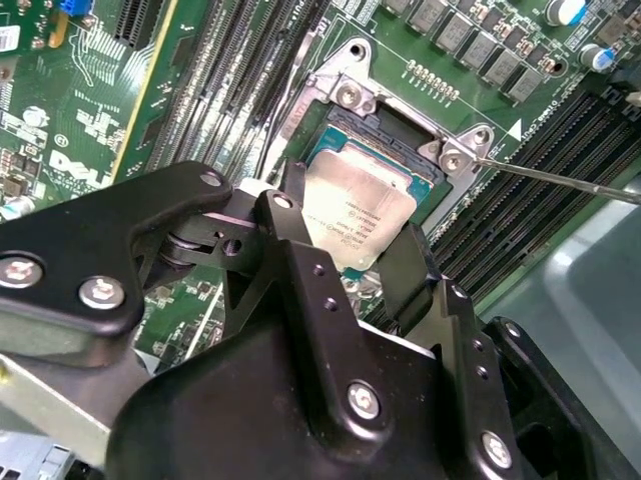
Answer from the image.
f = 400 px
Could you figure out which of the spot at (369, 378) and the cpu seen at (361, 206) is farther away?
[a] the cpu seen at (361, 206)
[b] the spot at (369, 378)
[a] the cpu seen at (361, 206)
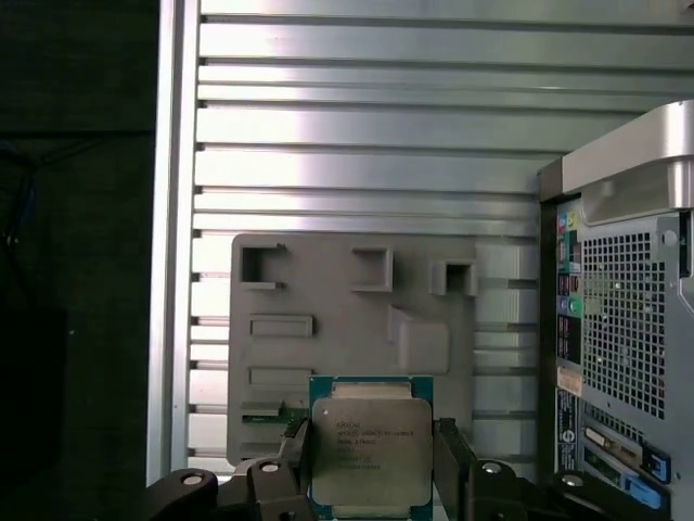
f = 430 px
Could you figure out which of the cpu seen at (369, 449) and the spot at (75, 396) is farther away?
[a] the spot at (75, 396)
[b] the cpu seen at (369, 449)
[a] the spot at (75, 396)
